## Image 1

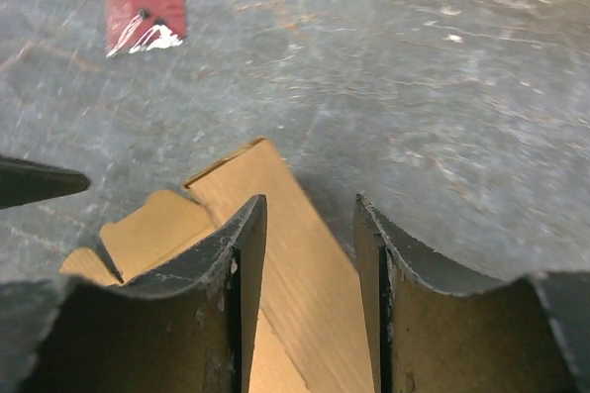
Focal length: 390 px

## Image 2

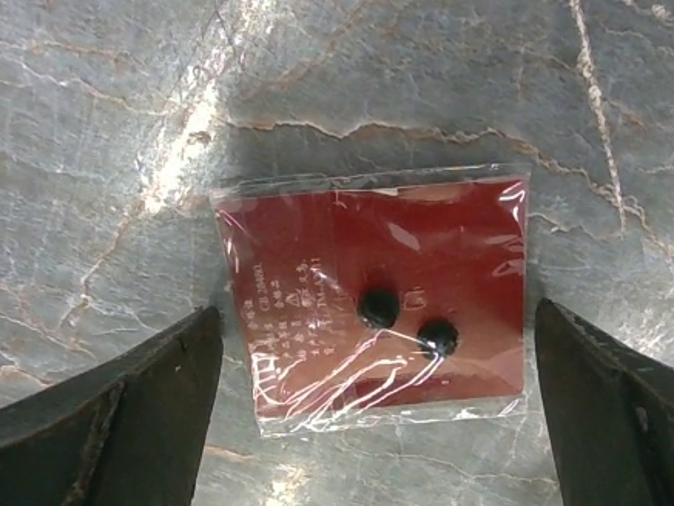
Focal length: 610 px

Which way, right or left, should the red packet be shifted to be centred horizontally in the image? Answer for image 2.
left

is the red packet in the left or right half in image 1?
left

